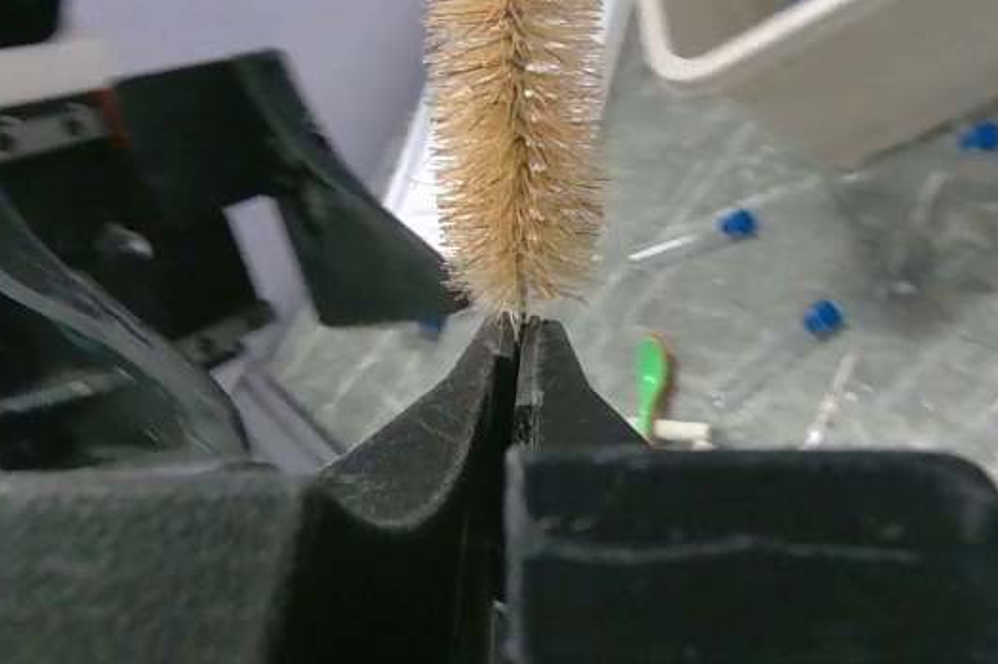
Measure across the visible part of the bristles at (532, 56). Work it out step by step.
Actual size ≈ 2.6 cm
Endpoints: (425, 56), (602, 56)
Apparent size = 602 - 425 = 177 px
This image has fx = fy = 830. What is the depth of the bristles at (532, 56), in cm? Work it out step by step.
Distance from the camera = focal length × actual size / apparent size = 830 × 2.6 / 177 = 12.2 cm
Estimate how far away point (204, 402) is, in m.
0.189
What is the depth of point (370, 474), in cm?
7.9
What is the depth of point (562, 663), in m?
0.030
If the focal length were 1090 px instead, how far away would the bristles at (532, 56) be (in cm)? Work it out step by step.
Distance from the camera = focal length × actual size / apparent size = 1090 × 2.6 / 177 = 16.0 cm
